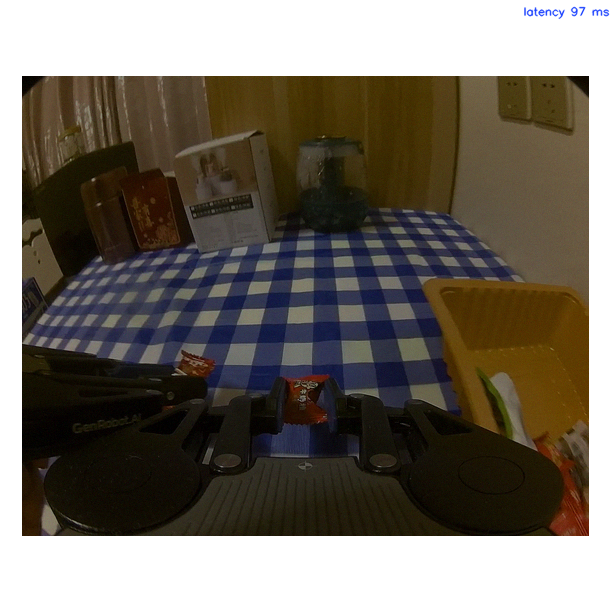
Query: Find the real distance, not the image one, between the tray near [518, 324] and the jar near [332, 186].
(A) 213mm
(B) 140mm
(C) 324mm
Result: C
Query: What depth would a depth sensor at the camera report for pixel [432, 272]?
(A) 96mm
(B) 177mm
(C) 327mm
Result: C
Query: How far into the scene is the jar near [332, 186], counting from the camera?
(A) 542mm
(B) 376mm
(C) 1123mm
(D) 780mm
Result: B
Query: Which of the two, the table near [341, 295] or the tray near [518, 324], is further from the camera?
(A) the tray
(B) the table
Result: B
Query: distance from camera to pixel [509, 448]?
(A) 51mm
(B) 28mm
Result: A
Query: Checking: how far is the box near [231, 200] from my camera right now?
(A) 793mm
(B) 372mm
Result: B
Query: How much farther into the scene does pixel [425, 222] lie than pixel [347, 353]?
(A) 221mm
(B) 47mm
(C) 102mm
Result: A
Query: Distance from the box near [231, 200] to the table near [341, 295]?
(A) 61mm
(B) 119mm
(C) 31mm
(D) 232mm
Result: D
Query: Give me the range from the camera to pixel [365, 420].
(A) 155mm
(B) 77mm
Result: B
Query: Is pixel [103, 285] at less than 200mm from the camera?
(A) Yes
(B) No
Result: B
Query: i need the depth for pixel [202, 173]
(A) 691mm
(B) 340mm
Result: B
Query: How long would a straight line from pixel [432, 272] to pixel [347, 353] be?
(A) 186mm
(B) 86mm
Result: A
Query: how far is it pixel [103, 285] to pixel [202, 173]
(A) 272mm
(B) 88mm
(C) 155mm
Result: A
